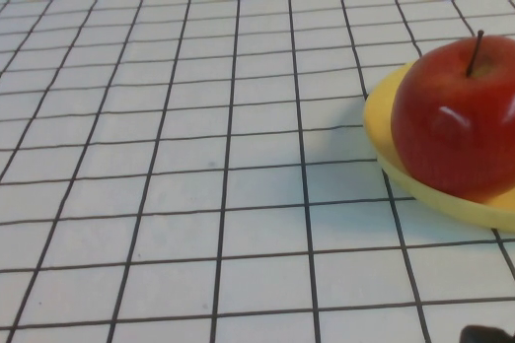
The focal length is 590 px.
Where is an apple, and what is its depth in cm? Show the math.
Pixel: (475, 113)
Endpoints: (443, 45), (508, 189)
Size in the image = sqrt((508 - 443)^2 + (189 - 45)^2) = 158 px
True size: about 8.1 cm
Depth = focal length * true size / size in the image = 590 * 8.1 / 158 = 30.2 cm
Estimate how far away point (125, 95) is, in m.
0.459
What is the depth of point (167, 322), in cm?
28.6
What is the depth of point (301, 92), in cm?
44.0
